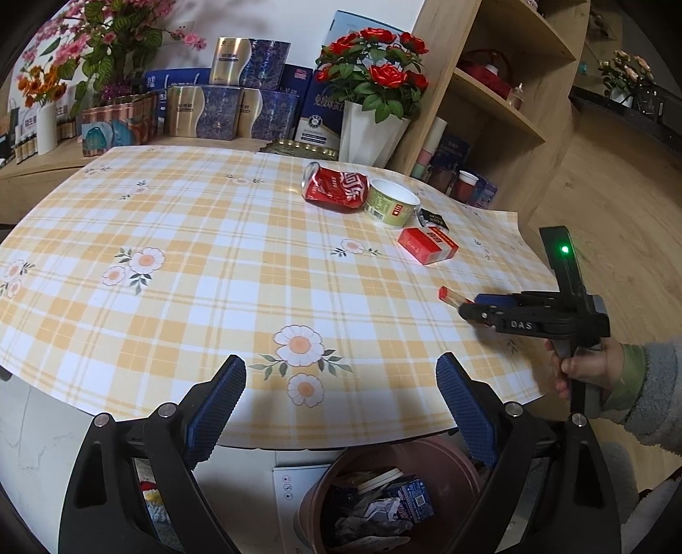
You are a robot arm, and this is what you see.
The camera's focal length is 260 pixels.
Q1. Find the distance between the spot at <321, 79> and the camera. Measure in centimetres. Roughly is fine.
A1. 52 centimetres

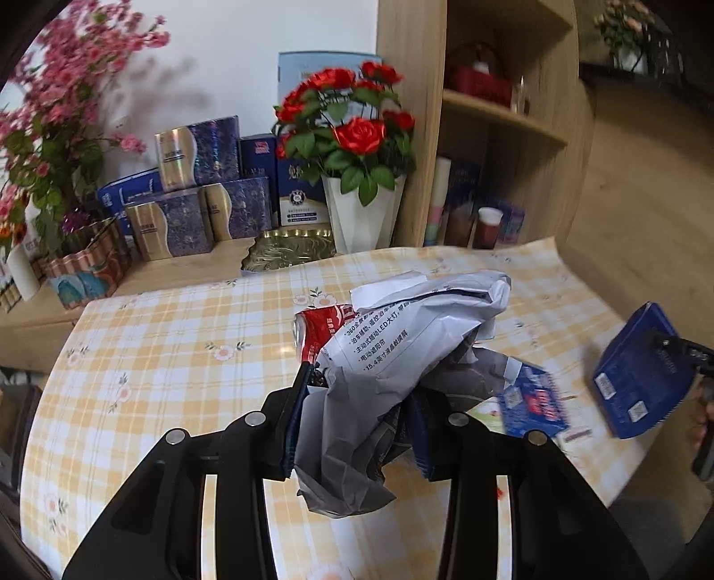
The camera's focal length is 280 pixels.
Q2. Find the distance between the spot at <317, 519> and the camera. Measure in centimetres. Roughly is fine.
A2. 19 centimetres

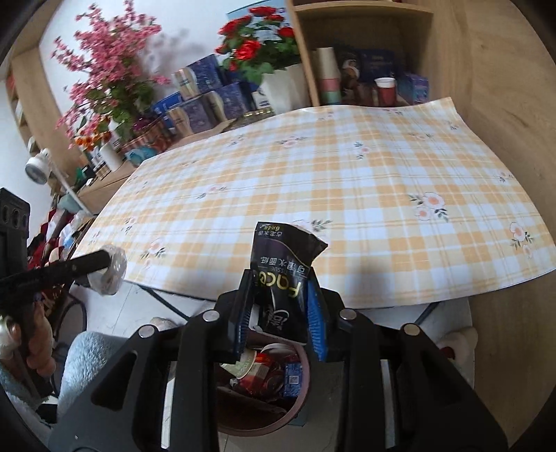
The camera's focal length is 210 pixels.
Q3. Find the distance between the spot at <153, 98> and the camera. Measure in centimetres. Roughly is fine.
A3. 96 centimetres

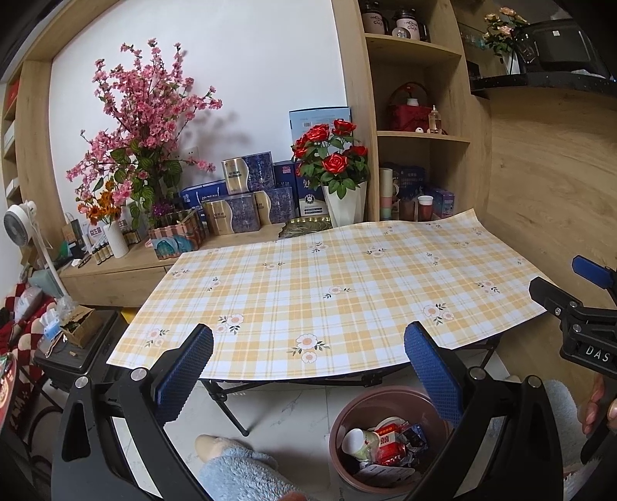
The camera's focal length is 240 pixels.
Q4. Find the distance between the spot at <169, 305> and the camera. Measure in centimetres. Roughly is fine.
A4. 55 centimetres

